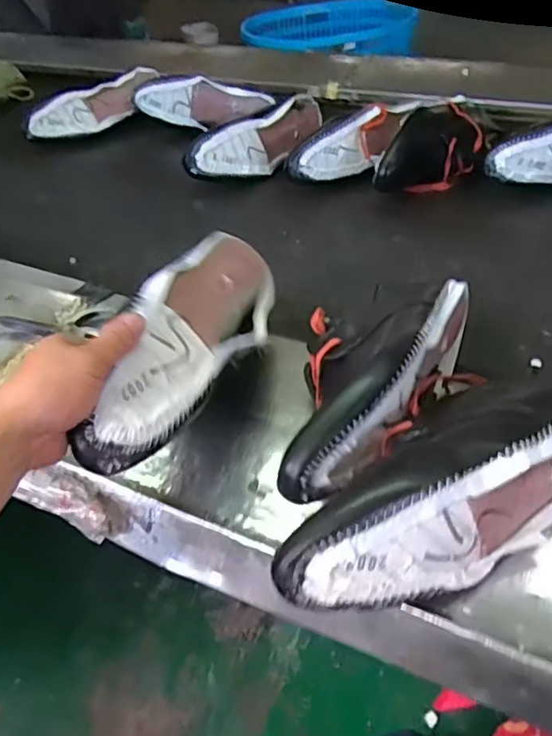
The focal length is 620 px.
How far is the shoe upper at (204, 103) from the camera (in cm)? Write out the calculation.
Opposite edges: (138, 87), (260, 111)
Actual size ≈ 22.6 cm
Size in the image = √((260 − 138)² + (111 − 87)²) = 124 px
Distance from the camera = focal length × actual size / size in the image = 620 × 22.6 / 124 = 113.0 cm
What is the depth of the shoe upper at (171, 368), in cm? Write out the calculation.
Opposite edges: (263, 258), (71, 453)
Actual size ≈ 22.8 cm
Size in the image = √((263 − 71)² + (453 − 258)²) = 274 px
Distance from the camera = focal length × actual size / size in the image = 620 × 22.8 / 274 = 51.6 cm
